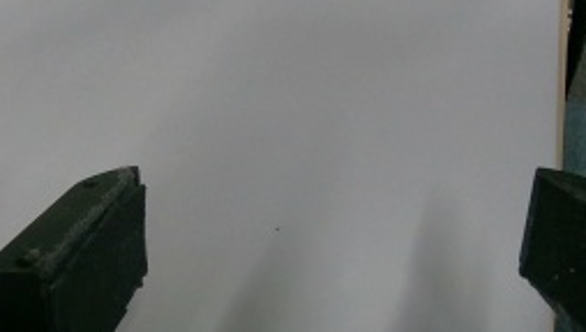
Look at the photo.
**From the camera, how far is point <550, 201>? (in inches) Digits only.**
3.5

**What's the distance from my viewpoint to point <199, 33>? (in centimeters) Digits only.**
20.2

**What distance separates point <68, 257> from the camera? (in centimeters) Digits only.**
6.7

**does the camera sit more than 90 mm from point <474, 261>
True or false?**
True

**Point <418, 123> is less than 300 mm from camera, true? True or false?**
True

